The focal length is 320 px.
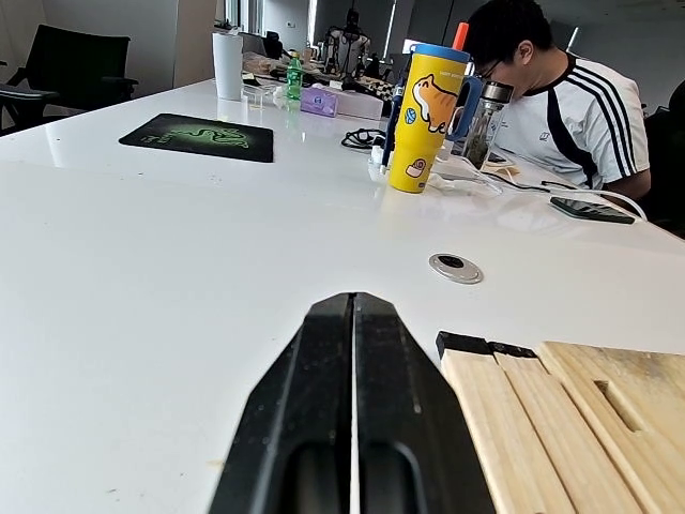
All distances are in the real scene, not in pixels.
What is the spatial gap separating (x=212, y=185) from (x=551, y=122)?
3.458 feet

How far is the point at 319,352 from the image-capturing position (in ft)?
0.227

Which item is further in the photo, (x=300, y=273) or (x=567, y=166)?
(x=567, y=166)

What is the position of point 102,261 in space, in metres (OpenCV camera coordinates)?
(-0.203, -0.016, 0.267)

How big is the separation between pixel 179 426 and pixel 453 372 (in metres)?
0.158

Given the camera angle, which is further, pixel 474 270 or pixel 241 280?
pixel 474 270

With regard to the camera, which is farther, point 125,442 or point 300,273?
point 300,273

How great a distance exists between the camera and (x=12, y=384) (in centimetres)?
16.8

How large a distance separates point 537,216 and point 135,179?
0.631m

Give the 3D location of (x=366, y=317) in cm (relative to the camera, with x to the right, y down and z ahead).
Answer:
(0.4, 0.9, 8.0)

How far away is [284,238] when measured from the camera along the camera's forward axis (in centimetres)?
35.1

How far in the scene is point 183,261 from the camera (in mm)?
285

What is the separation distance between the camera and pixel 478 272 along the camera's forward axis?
1.174 feet

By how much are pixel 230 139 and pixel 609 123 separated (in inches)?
39.66

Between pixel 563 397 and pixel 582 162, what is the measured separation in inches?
42.94

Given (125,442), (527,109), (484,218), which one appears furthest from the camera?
(527,109)

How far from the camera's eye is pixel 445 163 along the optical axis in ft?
2.282

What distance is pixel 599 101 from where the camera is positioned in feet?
2.970

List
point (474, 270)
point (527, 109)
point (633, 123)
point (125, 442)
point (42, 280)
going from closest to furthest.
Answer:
point (125, 442) → point (42, 280) → point (474, 270) → point (633, 123) → point (527, 109)

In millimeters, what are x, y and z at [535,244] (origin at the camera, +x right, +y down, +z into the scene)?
(264, -51, 462)

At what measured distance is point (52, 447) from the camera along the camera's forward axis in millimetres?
147

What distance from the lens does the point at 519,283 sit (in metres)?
0.358
